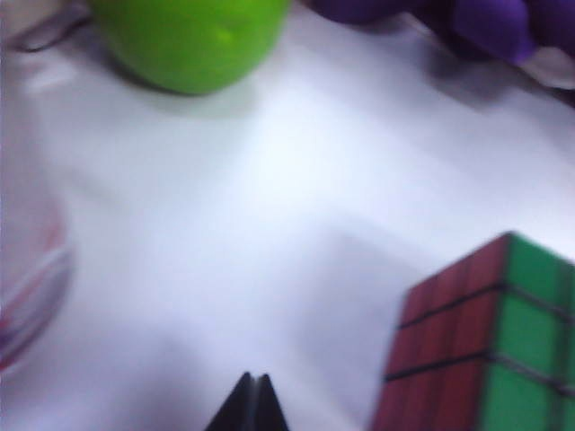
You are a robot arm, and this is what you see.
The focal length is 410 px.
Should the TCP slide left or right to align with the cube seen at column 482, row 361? From what I can see, right.
